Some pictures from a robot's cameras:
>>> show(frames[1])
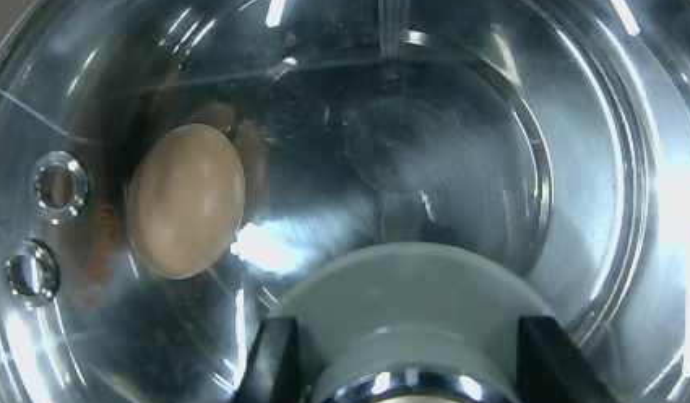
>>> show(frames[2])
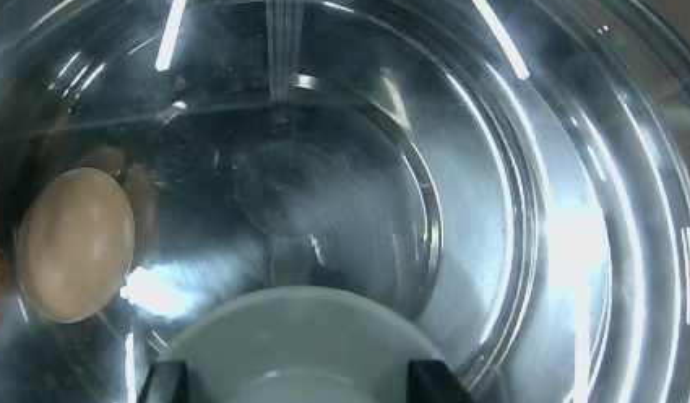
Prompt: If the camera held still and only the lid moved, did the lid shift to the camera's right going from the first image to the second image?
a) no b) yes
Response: a) no

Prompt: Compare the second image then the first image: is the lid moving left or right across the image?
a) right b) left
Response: a) right

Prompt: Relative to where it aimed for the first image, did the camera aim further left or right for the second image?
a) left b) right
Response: b) right

